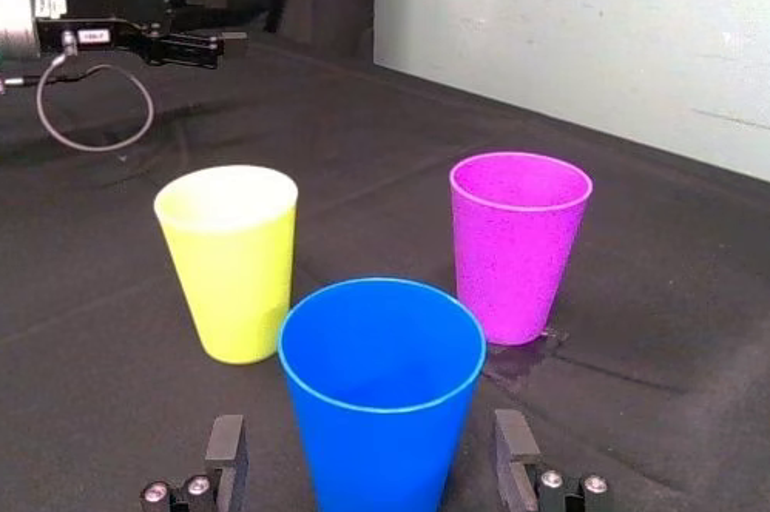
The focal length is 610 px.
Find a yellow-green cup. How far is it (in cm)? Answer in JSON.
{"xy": [202, 213], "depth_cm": 29.8}
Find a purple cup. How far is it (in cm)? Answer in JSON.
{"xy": [517, 261], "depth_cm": 26.8}
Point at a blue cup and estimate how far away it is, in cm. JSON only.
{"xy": [380, 353], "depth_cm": 23.4}
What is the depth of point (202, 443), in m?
0.257
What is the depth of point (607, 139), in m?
0.521
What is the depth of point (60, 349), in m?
0.311
